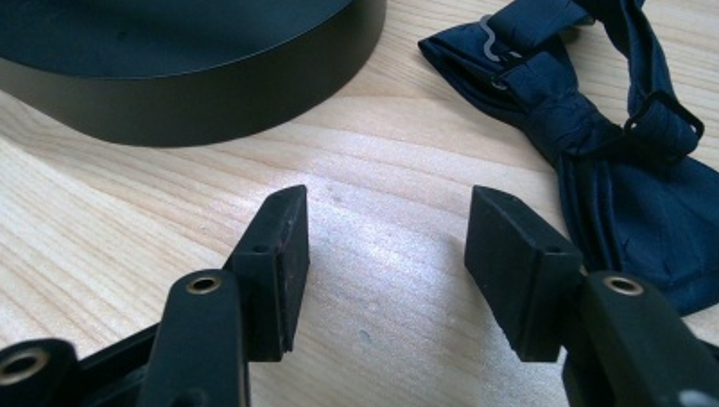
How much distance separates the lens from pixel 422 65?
0.488 feet

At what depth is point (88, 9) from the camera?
16.2cm

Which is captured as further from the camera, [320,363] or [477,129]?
[477,129]

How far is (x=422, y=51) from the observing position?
147 mm

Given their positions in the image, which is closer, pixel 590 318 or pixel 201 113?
pixel 590 318

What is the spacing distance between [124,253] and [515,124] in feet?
0.419

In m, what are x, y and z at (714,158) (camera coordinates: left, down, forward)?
(-0.116, -0.015, 0.128)

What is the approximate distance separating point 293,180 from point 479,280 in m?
0.062

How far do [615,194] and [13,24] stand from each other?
0.749 feet

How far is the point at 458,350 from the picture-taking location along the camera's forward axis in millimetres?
97

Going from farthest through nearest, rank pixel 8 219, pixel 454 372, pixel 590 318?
pixel 8 219 → pixel 454 372 → pixel 590 318

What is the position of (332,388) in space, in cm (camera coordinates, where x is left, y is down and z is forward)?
(0.6, 4.4, 9.3)

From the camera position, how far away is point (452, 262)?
109 millimetres

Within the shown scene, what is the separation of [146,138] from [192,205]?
0.094 ft

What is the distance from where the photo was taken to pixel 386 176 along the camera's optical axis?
12.3 centimetres

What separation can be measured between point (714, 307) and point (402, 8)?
14.9 centimetres

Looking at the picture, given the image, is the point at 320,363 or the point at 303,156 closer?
the point at 320,363

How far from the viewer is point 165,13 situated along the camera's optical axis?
16.0cm

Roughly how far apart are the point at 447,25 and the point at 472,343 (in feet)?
0.412

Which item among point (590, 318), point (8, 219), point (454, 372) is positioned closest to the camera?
point (590, 318)

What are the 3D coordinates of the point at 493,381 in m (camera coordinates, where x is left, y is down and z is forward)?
(-0.033, 0.043, 0.094)

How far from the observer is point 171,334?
5.2 cm

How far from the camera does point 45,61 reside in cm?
14.6
